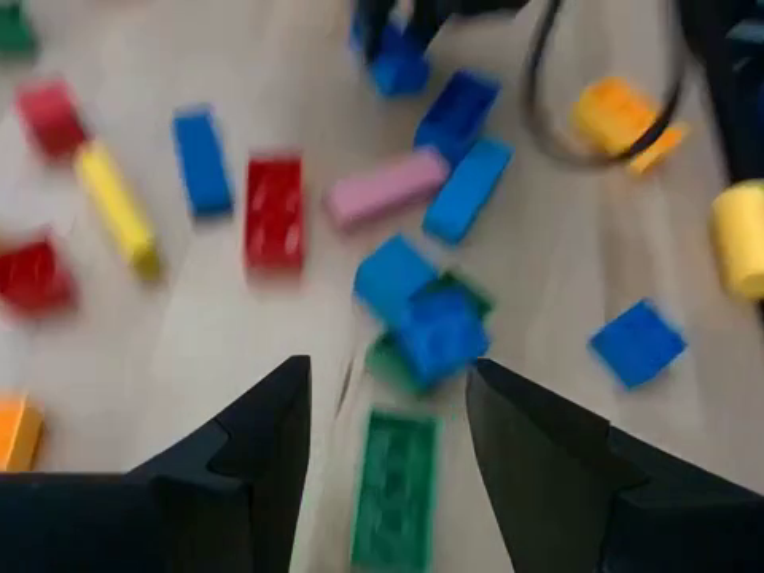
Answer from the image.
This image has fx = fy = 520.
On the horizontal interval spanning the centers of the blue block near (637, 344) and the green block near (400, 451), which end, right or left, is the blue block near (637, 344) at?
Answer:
right
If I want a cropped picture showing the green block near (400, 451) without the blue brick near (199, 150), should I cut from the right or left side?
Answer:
left
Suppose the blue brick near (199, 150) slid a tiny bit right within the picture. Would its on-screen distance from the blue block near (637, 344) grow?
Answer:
no
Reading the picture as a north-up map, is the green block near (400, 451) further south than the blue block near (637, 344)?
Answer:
yes
